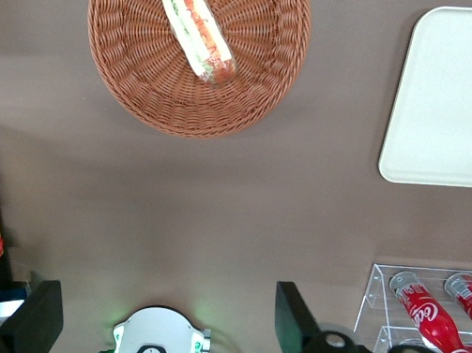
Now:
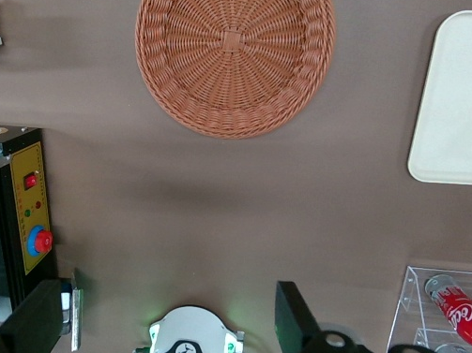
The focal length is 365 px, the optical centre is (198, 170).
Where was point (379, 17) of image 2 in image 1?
[356, 9]
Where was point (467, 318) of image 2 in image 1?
[430, 318]
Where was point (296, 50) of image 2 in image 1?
[268, 42]
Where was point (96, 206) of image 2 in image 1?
[51, 207]
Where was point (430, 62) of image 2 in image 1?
[406, 59]
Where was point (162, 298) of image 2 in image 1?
[126, 299]
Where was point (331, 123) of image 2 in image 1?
[303, 121]
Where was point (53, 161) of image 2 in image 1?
[1, 159]
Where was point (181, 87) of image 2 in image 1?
[142, 81]
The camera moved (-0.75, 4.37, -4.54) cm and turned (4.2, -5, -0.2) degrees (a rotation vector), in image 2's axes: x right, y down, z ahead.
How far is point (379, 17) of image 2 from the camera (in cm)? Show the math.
In image 1: (356, 9)
Lens distortion: small
Corrected for the turn = (356, 9) rotated by (-4.2, 5, 0.2) degrees = (391, 35)
Shift in y = 35 - 17 = 18 px
Pixels from centre = 35 - 170 = -135 px
Depth = (focal length × move down - pixels from centre × move ahead) / shift = (365 × 4.37 - (-135) × (-4.54)) / 18 = (1595.05 - 612.9) / 18 = 982.15 / 18 = 54.6 cm
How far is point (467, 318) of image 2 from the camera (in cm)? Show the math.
In image 1: (430, 318)
Lens distortion: small
Corrected for the turn = (430, 318) rotated by (-4.2, 5, 0.2) degrees = (486, 362)
Shift in y = 362 - 318 = 44 px
Pixels from centre = 362 - 170 = 192 px
Depth = (focal length × move down - pixels from centre × move ahead) / shift = (365 × 4.37 - 192 × (-4.54)) / 44 = (1595.05 - (-871.68)) / 44 = 2466.73 / 44 = 56.1 cm
